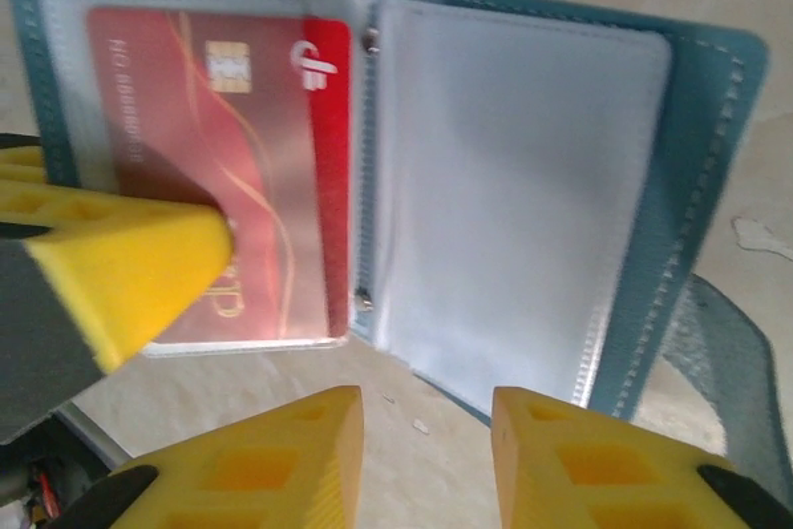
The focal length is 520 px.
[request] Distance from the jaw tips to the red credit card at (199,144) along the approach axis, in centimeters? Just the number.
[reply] 4.7
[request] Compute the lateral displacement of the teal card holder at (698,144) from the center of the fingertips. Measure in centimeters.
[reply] right by 4.1
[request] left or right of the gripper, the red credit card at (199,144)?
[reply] left
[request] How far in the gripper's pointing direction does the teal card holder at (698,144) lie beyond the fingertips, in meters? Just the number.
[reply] 0.008
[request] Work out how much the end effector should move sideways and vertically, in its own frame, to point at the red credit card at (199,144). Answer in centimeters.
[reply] left by 5.3 and up by 3.5
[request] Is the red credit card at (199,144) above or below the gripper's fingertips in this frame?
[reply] above
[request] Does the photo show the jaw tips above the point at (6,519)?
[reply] yes
